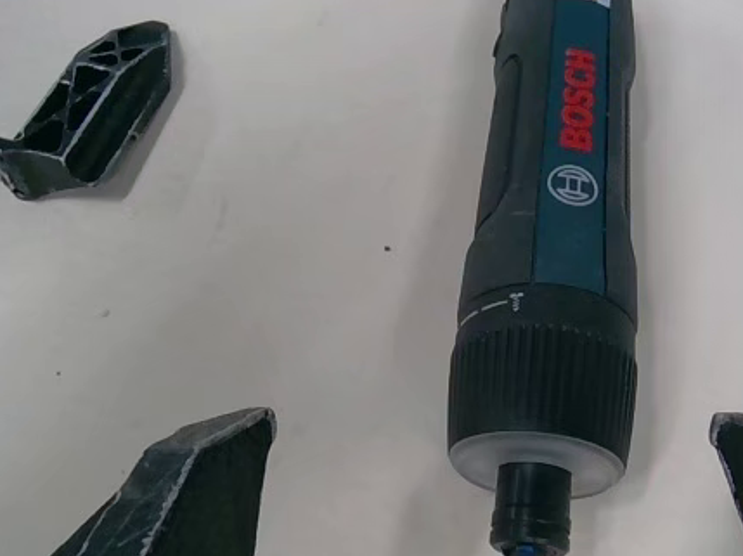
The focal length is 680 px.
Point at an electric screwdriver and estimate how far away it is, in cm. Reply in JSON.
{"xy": [548, 307], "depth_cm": 13.5}
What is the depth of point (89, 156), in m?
0.188
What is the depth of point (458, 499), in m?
0.149
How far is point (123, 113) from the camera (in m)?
0.197
